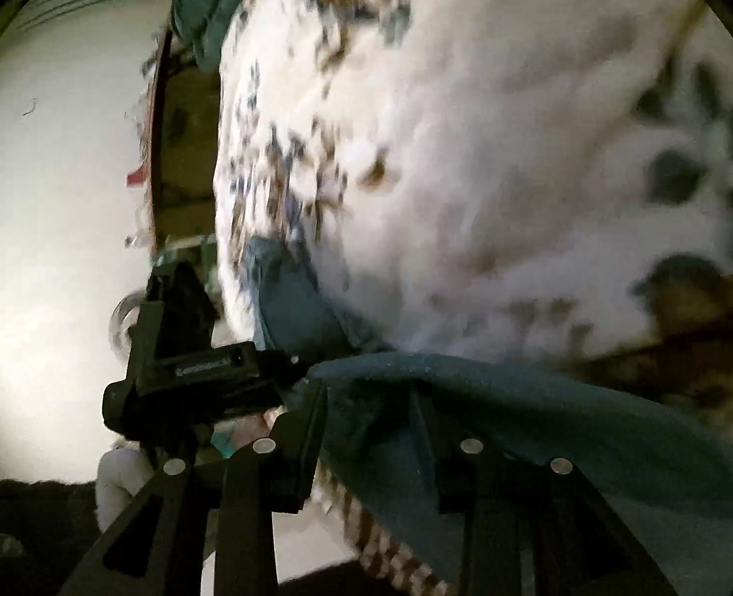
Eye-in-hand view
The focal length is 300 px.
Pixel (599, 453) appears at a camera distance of 0.070 meters.
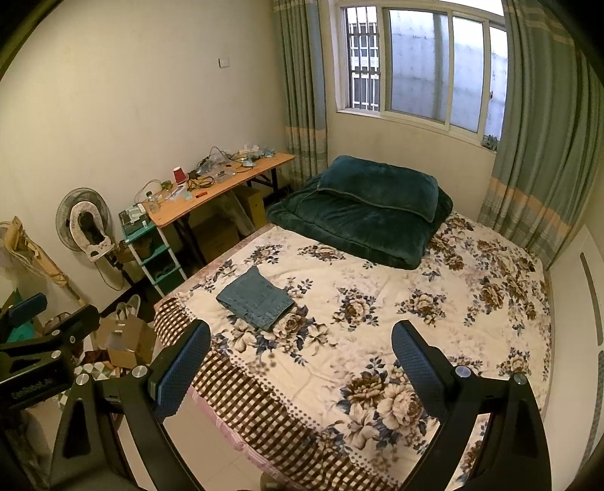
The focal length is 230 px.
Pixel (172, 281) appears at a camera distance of 1.464 meters.
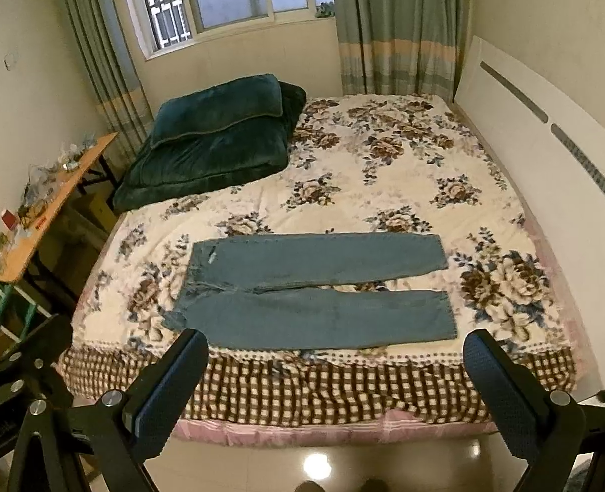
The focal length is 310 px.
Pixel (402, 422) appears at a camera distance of 0.588 meters.
